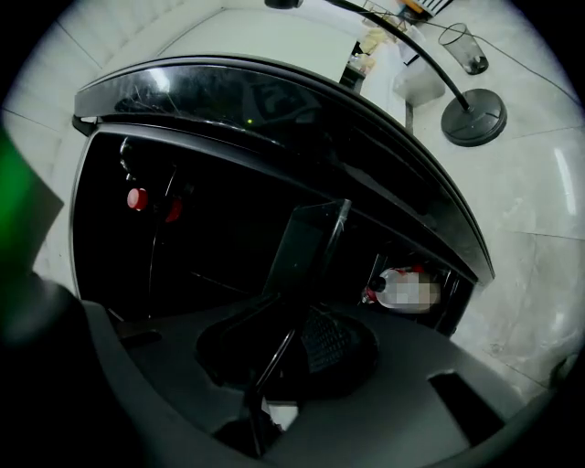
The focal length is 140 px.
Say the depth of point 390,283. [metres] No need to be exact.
Approx. 0.23 m
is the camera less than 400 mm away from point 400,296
Yes
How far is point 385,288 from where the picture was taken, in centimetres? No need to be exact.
Approx. 23 cm
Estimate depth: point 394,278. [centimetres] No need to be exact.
Approx. 23 cm
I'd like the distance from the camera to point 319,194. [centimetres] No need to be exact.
Approx. 13 cm
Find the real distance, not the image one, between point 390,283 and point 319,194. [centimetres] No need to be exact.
Approx. 24 cm
